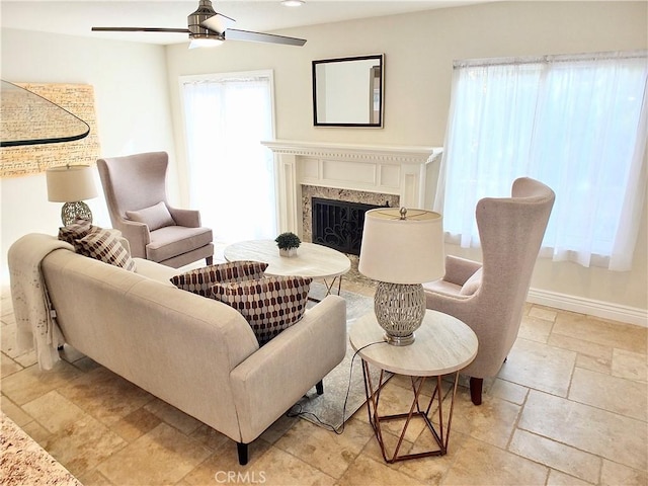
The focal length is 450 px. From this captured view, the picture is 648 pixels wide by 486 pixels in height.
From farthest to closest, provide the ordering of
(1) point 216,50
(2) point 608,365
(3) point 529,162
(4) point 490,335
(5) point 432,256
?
(1) point 216,50
(3) point 529,162
(2) point 608,365
(4) point 490,335
(5) point 432,256

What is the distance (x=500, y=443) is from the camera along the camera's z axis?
232cm

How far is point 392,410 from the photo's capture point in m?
2.59

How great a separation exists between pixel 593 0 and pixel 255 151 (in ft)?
11.8

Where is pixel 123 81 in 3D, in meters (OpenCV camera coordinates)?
(-2.45, -1.97, 5.50)

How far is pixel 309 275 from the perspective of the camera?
3283 mm

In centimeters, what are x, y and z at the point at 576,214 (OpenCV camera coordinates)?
(200, -23, 358)

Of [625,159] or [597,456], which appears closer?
[597,456]

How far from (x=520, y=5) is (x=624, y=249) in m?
2.03

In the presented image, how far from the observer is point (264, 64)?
16.5 feet

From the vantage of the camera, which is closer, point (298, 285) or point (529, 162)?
point (298, 285)

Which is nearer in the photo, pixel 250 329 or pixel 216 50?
pixel 250 329

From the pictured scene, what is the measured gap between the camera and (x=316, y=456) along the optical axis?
2240 mm

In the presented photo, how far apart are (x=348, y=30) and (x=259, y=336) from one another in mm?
3359

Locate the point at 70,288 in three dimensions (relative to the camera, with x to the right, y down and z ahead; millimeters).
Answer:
(-1475, 262, 2627)

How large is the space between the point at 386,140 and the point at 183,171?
124 inches

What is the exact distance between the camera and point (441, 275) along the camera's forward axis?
6.53 feet

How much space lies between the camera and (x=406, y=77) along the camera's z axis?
416 cm

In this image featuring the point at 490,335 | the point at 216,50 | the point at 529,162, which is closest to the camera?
the point at 490,335

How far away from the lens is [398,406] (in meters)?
2.62

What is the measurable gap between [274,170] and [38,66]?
2660 mm

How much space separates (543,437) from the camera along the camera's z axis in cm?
237

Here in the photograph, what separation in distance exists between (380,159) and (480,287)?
7.06 ft
